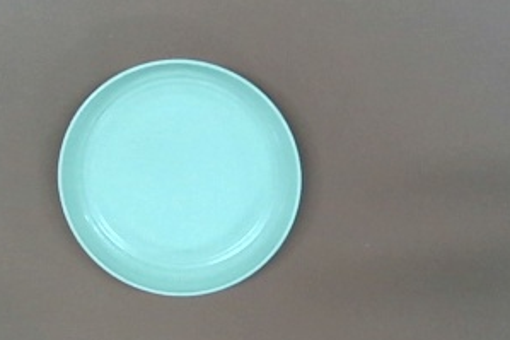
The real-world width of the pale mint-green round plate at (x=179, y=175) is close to 20 cm.
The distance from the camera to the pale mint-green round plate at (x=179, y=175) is 56 cm.
